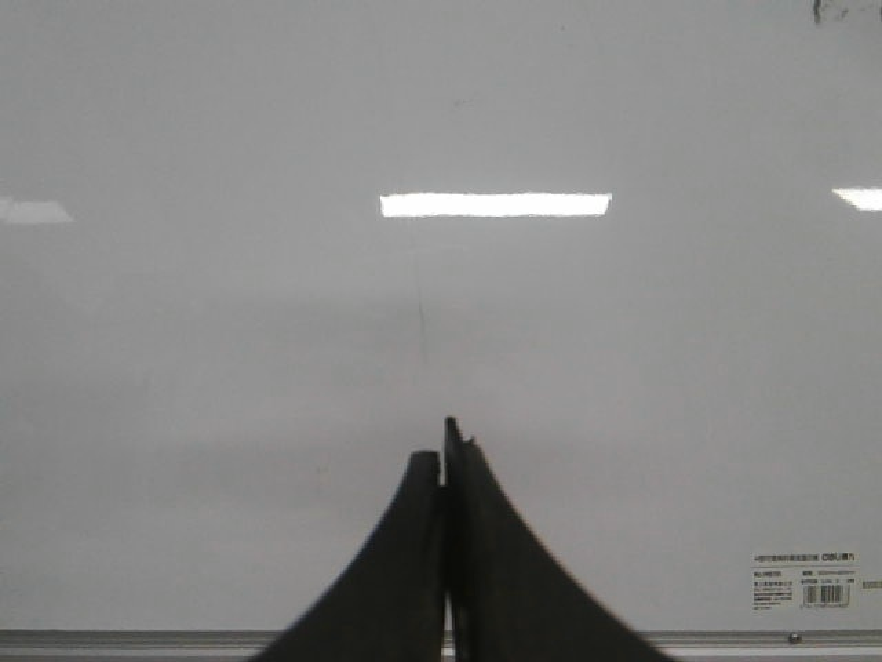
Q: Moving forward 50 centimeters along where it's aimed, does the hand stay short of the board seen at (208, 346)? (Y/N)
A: N
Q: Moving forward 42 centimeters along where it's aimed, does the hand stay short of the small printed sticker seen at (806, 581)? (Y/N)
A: N
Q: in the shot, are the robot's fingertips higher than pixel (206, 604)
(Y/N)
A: Y.
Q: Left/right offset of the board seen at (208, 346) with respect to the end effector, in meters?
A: I'd say 0.112 meters to the left.
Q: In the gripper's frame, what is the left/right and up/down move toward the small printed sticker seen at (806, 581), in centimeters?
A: Shift 17.6 centimeters to the right and 16.8 centimeters down.
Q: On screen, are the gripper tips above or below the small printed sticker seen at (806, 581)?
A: The gripper tips appear above the small printed sticker seen at (806, 581) in the photo.
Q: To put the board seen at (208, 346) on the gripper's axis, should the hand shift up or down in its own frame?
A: For pointing at the board seen at (208, 346), the required vertical shift in gripper coordinates is down.
